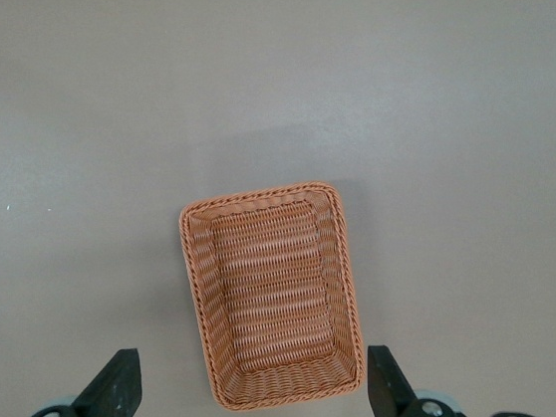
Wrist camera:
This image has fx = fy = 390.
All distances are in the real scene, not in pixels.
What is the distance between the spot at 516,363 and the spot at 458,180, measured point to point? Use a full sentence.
Measured in 3D, the distance from the spot at 516,363 to the spot at 458,180 is 33.5cm.
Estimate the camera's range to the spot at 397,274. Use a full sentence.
The depth of the spot at 397,274 is 64.2cm.
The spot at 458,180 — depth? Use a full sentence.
The depth of the spot at 458,180 is 62.7cm.
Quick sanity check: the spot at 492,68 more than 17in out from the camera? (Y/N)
Y
